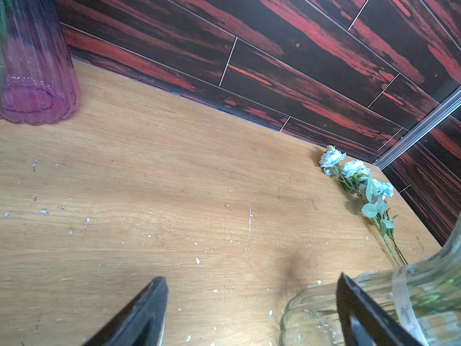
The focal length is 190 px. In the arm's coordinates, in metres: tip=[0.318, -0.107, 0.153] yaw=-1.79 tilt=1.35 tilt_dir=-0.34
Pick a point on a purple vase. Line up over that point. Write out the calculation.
Purple vase: at (20, 80)
Spot straight below the gripper: (179, 344)
Offset right in the image ~ -0.245 m
Offset up in the image ~ 0.195 m
Image right, in the arm's axes = (cos(yaw), sin(yaw)) = (cos(-1.79), sin(-1.79)) = (-0.217, -0.976)
Image up, in the arm's axes = (-sin(yaw), cos(yaw)) = (0.976, -0.217)
Move = offset right * image right + offset up * image up = -0.245 * (-0.217, -0.976) + 0.195 * (0.976, -0.217) = (0.243, 0.197) m
New position = tip + move = (0.318, -0.107) + (0.243, 0.197) = (0.561, 0.090) m
Length of the move = sqrt(0.243**2 + 0.197**2) = 0.313 m
Already lined up (within 0.02 m)? 0.313 >= 0.02, so no
